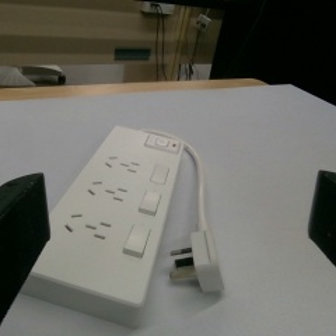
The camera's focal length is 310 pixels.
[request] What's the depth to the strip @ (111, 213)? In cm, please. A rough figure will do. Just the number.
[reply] 24
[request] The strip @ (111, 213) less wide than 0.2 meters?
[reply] Yes
